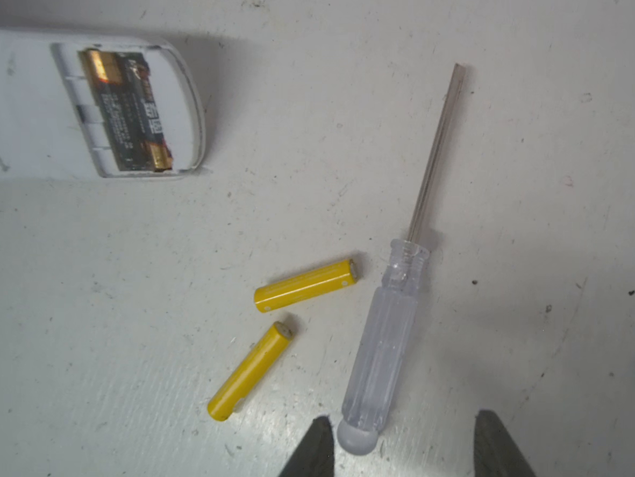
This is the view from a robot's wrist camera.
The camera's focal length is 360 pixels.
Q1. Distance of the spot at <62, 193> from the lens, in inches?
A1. Around 8 in.

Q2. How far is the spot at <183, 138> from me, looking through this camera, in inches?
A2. Around 7 in.

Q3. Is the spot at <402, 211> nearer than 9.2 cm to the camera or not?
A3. No.

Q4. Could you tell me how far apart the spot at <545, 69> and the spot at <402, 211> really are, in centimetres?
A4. Around 8 cm.

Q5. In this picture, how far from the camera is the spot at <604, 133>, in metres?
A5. Around 0.11 m.

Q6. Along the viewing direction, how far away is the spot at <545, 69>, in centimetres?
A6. Around 12 cm.

